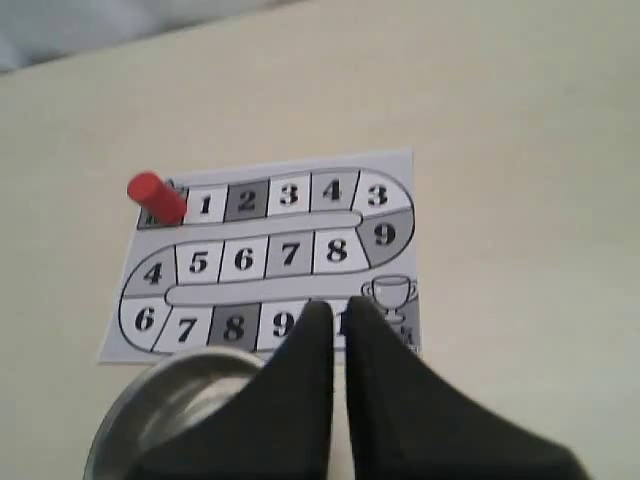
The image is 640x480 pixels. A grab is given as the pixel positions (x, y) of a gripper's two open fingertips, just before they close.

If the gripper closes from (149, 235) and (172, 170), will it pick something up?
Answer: Yes

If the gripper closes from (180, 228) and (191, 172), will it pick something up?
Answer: No

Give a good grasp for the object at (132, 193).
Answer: [[138, 220], [180, 182]]

